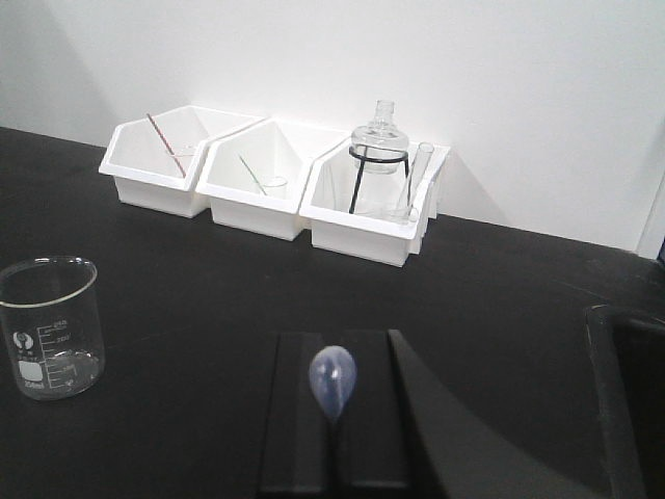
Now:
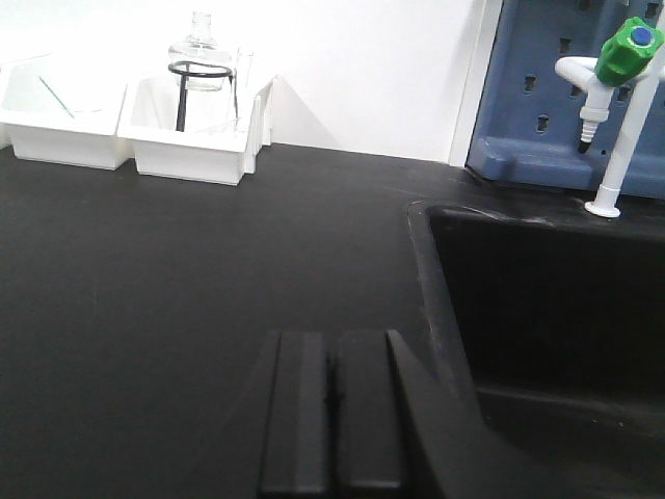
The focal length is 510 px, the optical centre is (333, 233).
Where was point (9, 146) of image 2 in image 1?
[208, 209]
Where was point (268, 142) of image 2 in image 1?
[434, 216]
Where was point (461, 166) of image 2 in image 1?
[653, 259]
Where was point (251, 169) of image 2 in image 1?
[417, 250]
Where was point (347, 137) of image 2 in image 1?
[519, 215]
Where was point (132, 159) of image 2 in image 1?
[307, 230]
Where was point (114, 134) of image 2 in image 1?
[296, 213]
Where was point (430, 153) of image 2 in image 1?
[615, 239]
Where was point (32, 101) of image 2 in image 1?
[231, 174]
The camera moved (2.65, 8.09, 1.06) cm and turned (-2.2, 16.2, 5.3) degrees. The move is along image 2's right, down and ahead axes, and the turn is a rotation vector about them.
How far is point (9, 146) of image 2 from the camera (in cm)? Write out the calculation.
Match in image 1: (208, 209)
Lens distortion: small
Corrected for the turn = (208, 209) rotated by (2.2, -16.2, -5.3) degrees = (36, 205)
Parallax in y = 205 - 146 = 59 px
Pixels from centre = 205 - 233 = -28 px
Depth = (focal length × move down - pixels from centre × move ahead) / parallax = (510 × 8.09 - (-28) × 1.06) / 59 = (4125.9 - (-29.68)) / 59 = 4155.58 / 59 = 70.4 cm
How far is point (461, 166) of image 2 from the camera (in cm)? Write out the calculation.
Match in image 1: (653, 259)
Lens distortion: small
Corrected for the turn = (653, 259) rotated by (2.2, -16.2, -5.3) degrees = (478, 217)
Parallax in y = 217 - 166 = 51 px
Pixels from centre = 217 - 233 = -16 px
Depth = (focal length × move down - pixels from centre × move ahead) / parallax = (510 × 8.09 - (-16) × 1.06) / 51 = (4125.9 - (-16.96)) / 51 = 4142.86 / 51 = 81.2 cm
